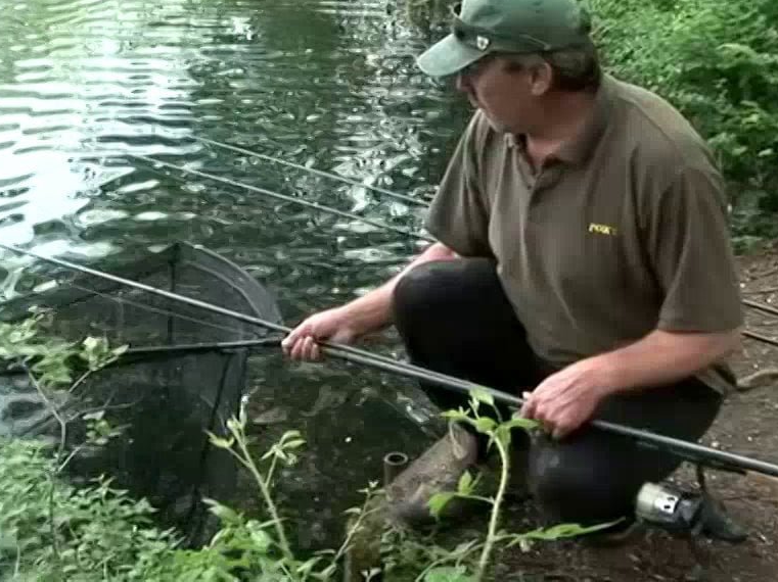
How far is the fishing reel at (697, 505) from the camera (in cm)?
262.7
